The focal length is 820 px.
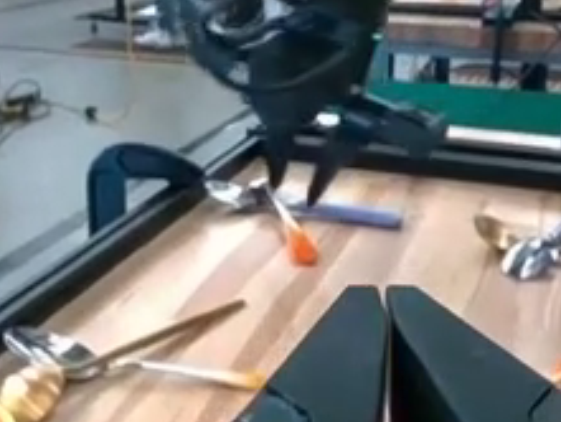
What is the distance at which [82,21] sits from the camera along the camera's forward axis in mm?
5697

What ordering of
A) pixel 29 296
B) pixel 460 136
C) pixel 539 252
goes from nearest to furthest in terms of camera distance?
pixel 29 296, pixel 539 252, pixel 460 136

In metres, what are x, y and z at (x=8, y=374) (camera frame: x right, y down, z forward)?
(-0.148, 0.089, 0.458)

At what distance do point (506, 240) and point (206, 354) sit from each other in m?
0.264

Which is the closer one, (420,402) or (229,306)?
(420,402)

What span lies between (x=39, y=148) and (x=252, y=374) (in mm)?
3607

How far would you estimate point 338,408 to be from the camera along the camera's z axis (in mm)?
70

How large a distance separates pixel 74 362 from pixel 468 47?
57.75 inches

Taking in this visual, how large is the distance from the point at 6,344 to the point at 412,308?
0.427m

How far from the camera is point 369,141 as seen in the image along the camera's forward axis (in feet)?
1.816

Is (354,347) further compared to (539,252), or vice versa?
(539,252)

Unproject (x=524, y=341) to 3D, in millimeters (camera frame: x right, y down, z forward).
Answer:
(147, 78, 492)

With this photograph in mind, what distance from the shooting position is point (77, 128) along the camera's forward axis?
417.4 cm

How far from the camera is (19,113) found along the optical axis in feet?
13.931

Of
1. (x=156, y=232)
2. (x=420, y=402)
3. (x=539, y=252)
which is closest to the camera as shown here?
(x=420, y=402)

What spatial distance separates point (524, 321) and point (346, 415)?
47.0 centimetres

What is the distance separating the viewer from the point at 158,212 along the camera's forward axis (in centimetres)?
65.3

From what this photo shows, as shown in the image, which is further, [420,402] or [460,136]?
[460,136]

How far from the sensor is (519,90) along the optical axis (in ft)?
5.601

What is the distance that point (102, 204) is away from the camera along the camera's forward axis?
716 millimetres

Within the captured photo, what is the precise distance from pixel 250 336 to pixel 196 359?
38 millimetres

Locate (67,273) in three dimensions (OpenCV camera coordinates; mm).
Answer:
(-140, 40, 549)

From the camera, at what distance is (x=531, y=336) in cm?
49.5
